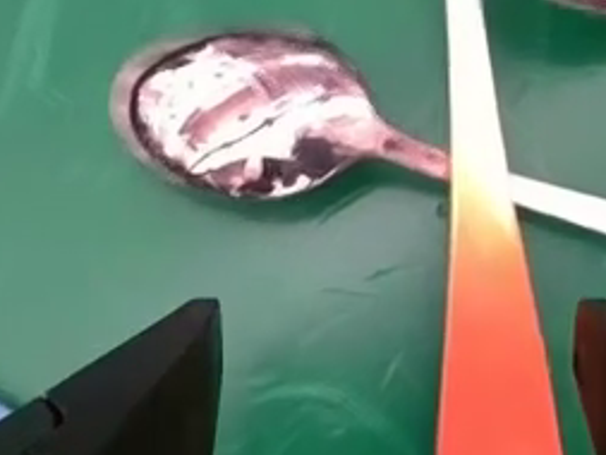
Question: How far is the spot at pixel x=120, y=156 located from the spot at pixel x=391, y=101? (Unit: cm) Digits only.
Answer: 5.1

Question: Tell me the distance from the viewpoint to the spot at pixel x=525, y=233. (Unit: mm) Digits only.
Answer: 134

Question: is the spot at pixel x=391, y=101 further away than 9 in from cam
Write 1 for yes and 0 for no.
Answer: 0

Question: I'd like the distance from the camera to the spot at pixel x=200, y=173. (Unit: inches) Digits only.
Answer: 5.5

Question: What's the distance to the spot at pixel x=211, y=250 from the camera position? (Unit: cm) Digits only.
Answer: 14.0

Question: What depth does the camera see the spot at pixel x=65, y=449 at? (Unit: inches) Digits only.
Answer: 2.6

